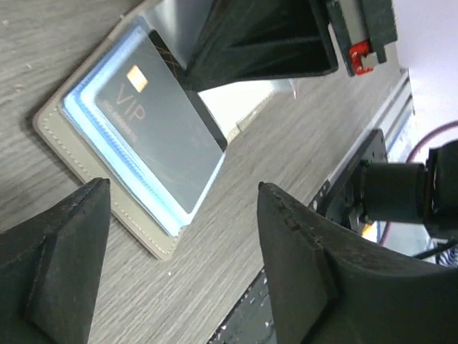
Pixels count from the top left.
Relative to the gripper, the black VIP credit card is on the left.
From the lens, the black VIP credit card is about 21.0 centimeters away.
